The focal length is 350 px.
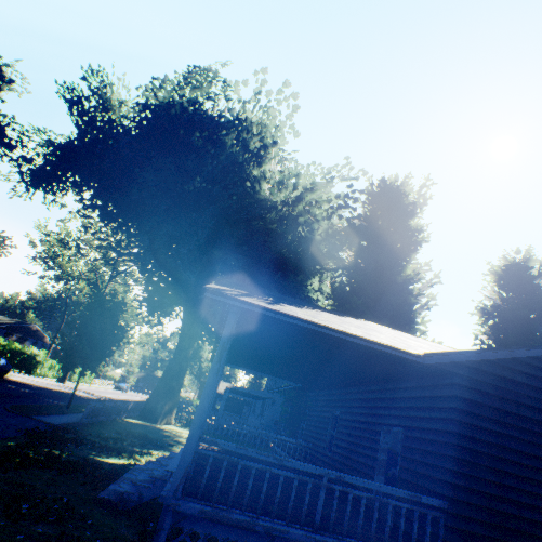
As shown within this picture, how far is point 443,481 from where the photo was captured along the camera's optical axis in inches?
261

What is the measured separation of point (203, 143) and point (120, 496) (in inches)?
874

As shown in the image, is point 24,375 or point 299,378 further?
point 24,375

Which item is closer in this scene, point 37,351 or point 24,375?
point 24,375

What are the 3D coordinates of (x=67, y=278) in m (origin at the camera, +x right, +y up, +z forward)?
(-27.68, -1.01, 49.25)

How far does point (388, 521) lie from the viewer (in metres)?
6.13

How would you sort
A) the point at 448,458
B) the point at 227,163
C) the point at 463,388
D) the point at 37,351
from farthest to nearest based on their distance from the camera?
the point at 37,351, the point at 227,163, the point at 463,388, the point at 448,458

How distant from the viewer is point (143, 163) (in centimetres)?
2720

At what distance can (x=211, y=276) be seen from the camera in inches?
1139

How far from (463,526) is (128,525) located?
6.54 m

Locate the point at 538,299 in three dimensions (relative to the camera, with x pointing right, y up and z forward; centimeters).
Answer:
(1725, -180, 2129)

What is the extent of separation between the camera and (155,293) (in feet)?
126

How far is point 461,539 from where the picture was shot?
612 centimetres

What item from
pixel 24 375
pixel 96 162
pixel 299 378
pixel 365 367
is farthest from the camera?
pixel 24 375

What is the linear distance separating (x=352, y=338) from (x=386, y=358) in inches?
63.7

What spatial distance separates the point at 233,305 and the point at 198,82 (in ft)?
96.1

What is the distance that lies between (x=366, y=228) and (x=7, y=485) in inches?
884

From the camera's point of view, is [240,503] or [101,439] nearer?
[240,503]

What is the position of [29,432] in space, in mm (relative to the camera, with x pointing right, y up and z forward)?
(-8593, -5773, 12975)

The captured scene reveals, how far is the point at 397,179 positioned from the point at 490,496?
23323 mm

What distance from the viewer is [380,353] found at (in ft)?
24.2

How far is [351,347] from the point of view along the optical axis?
7653 millimetres

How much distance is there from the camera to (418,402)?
8.31m
